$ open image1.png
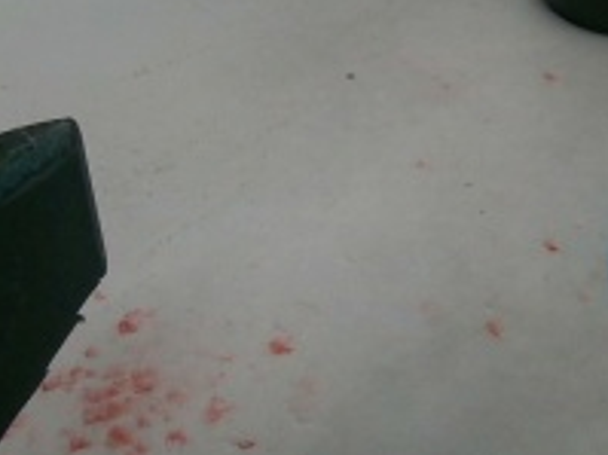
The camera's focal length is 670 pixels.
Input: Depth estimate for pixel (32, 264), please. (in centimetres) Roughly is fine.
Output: 8 cm
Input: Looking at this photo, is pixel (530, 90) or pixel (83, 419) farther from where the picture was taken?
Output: pixel (530, 90)
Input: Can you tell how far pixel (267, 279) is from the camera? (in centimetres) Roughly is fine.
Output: 16 cm
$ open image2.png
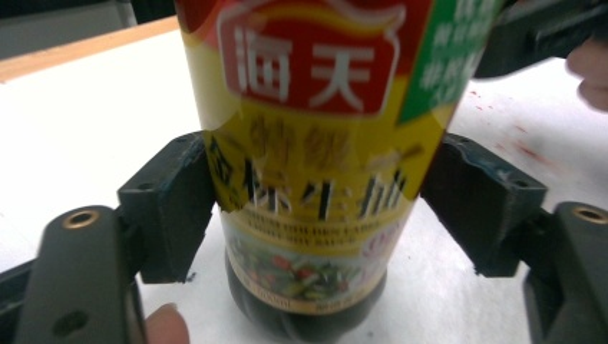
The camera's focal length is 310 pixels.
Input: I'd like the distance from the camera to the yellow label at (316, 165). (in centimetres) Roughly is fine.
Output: 5 cm
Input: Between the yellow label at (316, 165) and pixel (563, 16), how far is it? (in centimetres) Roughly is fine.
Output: 14 cm
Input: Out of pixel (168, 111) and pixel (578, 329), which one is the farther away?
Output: pixel (168, 111)
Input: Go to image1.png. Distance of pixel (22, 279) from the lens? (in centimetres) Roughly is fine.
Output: 7 cm
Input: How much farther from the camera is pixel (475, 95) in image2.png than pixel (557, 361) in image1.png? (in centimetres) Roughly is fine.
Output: 15 cm
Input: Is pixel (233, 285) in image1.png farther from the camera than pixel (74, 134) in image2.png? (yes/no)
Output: no
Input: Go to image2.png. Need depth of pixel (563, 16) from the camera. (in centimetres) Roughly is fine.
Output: 13 cm
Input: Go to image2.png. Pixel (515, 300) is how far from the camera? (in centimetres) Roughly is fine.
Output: 14 cm
